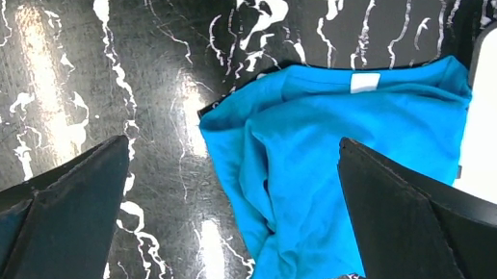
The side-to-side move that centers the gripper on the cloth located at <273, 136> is 31 millimetres to the right.
